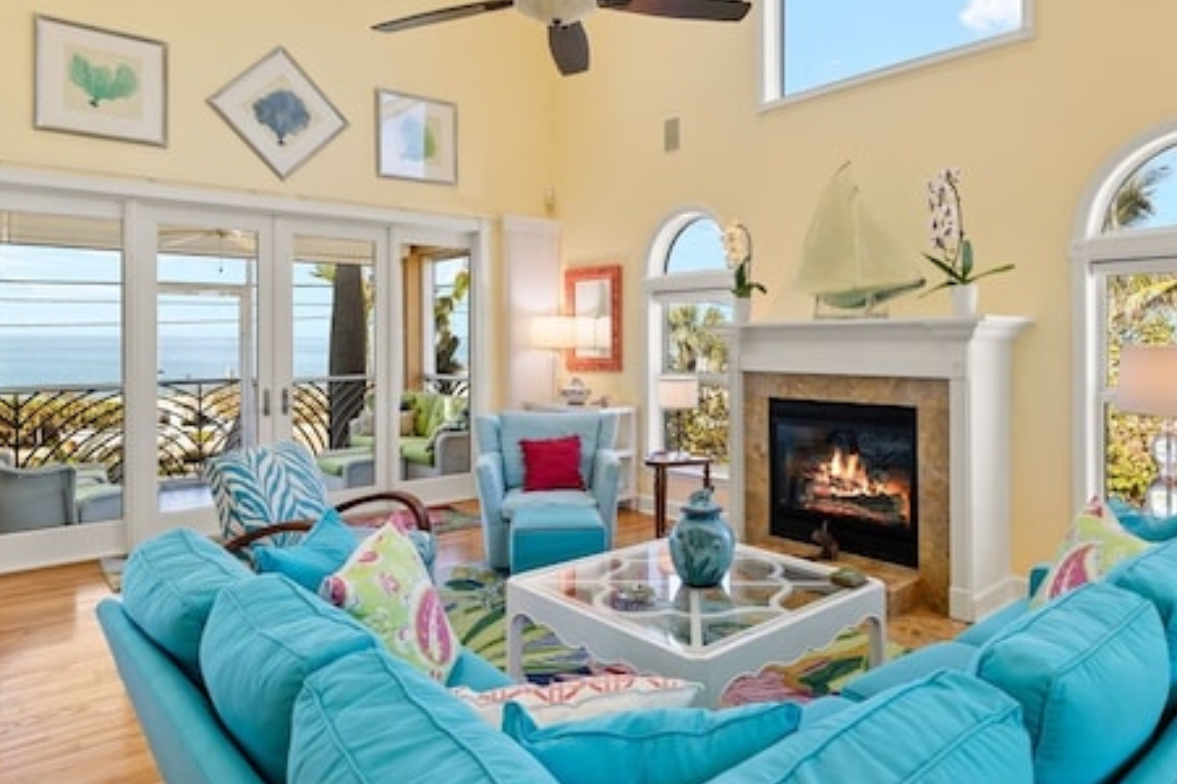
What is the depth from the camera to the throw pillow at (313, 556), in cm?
220.3
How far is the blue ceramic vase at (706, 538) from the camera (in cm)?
280.3
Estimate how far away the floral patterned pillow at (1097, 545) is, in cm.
210.5
